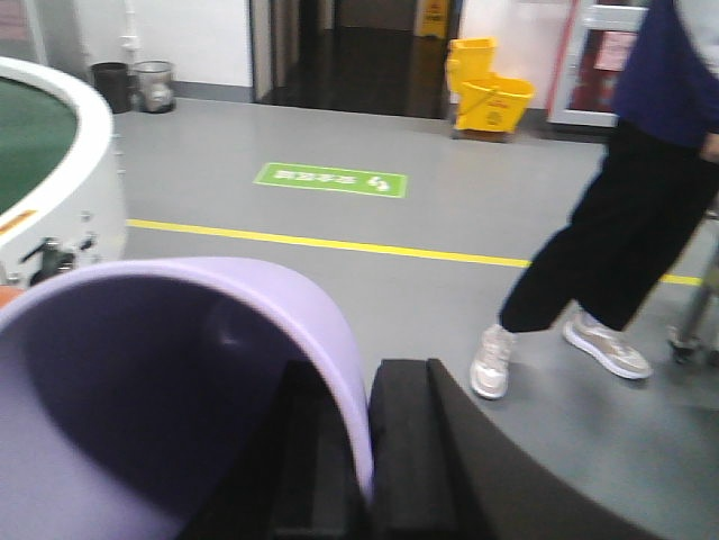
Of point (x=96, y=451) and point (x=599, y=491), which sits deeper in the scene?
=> Point (x=599, y=491)
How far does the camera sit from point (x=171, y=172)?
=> About 9.4 ft
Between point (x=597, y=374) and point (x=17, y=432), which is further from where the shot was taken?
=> Point (x=597, y=374)
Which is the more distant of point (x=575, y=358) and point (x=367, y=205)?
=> Point (x=367, y=205)
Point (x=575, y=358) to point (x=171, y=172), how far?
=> About 6.9 ft
